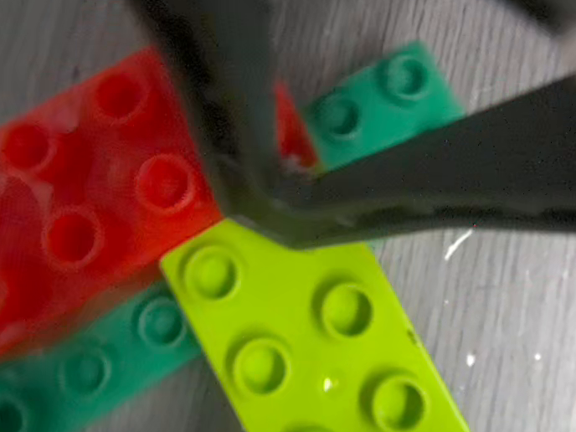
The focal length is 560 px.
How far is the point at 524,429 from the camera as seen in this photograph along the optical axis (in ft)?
0.399

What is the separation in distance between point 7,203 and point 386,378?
6.9cm

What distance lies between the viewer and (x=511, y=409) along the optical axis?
0.402 ft

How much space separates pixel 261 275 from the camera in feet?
0.323

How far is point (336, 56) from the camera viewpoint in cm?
13.8

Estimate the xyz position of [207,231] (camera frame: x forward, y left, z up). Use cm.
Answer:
(10.0, 1.3, -0.2)

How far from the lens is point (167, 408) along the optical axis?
0.132 m

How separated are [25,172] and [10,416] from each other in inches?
1.74

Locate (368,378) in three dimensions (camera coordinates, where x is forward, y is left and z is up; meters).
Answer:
(0.096, -0.015, -0.026)

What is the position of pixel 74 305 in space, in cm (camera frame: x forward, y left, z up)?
(10.0, 3.3, -1.3)

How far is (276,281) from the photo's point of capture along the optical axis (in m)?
0.098

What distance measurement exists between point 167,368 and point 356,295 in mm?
41

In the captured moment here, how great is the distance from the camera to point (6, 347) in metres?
0.101

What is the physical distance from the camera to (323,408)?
0.095m

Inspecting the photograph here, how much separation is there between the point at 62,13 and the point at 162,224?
2.91 inches

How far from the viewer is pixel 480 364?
12.5cm

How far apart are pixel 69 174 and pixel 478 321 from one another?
89 millimetres
